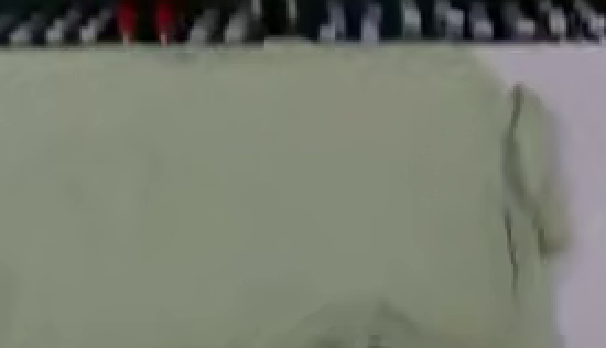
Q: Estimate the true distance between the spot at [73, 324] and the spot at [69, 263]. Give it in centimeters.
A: 5.8 cm
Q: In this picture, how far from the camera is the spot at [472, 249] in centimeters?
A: 39.5 cm
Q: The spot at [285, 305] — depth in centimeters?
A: 36.5 cm
